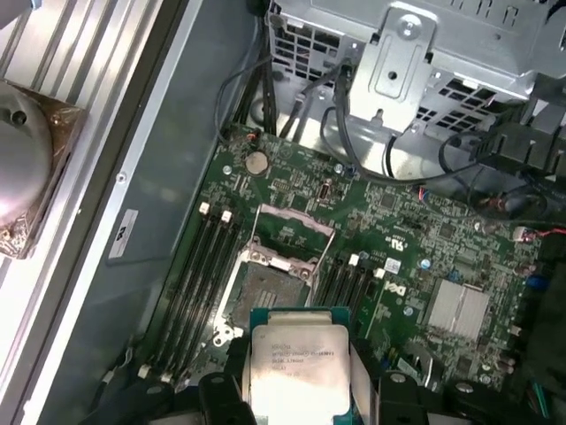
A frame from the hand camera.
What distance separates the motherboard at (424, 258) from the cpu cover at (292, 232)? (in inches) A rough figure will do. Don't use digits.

five inches

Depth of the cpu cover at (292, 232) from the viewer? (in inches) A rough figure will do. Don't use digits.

twelve inches

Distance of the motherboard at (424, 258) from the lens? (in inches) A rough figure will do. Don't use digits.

twelve inches

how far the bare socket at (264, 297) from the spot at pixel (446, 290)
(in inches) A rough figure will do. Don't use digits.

six inches

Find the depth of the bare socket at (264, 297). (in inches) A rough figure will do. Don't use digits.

twelve inches

